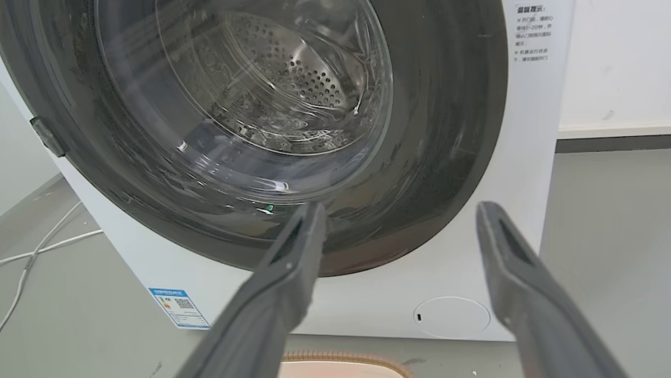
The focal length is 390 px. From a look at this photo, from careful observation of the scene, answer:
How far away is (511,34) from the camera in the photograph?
0.320 m

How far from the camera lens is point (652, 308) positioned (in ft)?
1.872

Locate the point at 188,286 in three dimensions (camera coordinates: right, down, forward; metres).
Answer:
(-0.236, 0.158, 0.668)

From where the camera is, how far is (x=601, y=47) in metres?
0.811

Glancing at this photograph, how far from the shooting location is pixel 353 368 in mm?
500

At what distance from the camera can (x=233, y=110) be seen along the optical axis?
0.500 m

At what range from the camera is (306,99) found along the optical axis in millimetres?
468

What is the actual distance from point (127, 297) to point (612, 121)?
1.242 meters

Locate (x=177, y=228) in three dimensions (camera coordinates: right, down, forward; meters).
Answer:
(-0.200, 0.051, 0.528)

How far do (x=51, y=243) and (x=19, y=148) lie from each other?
32.5 cm

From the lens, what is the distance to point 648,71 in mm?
809

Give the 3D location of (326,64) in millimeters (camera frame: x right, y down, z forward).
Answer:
(-9, -137, 433)

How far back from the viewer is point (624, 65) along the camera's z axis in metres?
0.817

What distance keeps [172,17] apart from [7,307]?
3.064 ft

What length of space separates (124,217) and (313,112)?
0.327m

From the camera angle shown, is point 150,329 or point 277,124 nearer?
point 277,124

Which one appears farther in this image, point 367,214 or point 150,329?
point 150,329

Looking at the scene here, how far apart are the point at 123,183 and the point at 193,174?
0.083 m

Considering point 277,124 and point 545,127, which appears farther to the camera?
point 277,124

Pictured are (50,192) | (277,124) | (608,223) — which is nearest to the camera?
(277,124)

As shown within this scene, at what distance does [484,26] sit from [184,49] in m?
0.339

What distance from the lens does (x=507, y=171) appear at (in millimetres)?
399

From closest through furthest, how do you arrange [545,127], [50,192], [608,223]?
1. [545,127]
2. [608,223]
3. [50,192]
